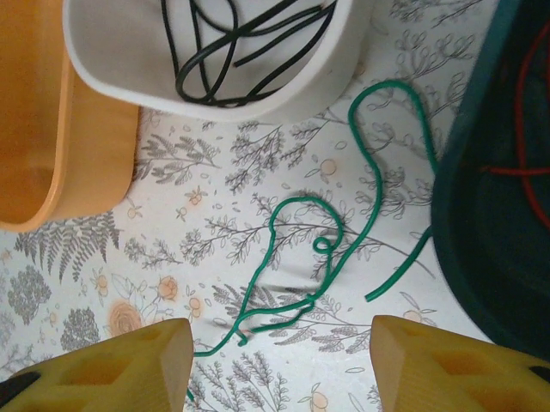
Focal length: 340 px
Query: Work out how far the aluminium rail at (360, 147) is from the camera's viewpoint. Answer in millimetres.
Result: not in this picture
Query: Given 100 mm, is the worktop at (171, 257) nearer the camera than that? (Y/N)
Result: N
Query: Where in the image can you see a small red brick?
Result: no small red brick visible
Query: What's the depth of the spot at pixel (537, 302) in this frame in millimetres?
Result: 137
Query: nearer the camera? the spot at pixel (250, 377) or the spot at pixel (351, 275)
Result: spot at pixel (351, 275)
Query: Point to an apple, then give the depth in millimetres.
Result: not found
